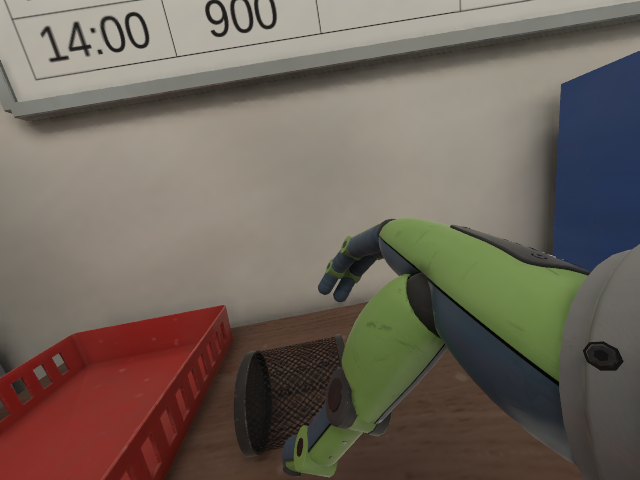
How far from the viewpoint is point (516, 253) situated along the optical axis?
2.38 inches

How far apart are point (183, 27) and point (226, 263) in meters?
0.361

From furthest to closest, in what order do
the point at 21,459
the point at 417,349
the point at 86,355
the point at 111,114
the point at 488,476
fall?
the point at 86,355, the point at 111,114, the point at 21,459, the point at 488,476, the point at 417,349

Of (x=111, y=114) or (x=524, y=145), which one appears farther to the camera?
(x=524, y=145)

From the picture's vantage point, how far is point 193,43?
0.330 m

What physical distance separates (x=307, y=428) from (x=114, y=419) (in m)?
0.304

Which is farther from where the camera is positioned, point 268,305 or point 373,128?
point 268,305

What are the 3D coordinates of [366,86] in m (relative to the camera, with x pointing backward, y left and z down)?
(-0.367, -0.076, -0.250)

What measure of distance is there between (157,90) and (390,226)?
16.29 inches

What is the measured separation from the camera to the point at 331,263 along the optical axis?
0.662 feet

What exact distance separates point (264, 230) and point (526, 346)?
1.274 feet

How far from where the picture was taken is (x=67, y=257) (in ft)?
1.288

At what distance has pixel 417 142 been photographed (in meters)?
0.390

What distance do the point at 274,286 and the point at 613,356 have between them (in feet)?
1.383

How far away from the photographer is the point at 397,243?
0.098 metres

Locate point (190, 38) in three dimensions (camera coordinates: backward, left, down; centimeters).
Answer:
(-32.8, 18.8, -29.3)

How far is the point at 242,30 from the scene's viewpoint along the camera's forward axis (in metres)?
0.330

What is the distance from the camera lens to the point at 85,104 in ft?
1.090

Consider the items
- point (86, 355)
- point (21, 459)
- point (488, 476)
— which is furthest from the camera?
point (86, 355)

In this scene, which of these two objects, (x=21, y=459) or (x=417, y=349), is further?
(x=21, y=459)

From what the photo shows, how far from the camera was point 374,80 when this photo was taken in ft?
1.201

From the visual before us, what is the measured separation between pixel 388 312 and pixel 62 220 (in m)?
0.551

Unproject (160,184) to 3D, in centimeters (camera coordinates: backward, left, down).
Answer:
(-37.8, 26.7, -9.3)
